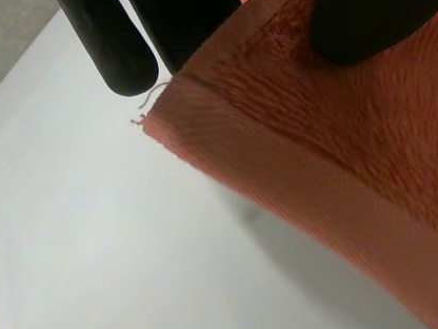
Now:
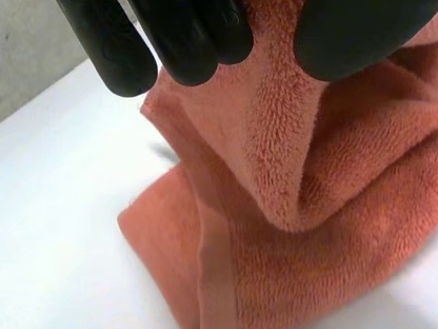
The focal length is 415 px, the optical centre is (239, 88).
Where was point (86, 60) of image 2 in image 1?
out of view
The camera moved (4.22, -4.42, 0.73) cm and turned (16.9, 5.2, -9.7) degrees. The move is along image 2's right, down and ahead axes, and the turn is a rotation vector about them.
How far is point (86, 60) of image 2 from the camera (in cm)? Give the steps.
Match in image 1: out of view, so can't triangulate
Depth ≈ 69.7 cm
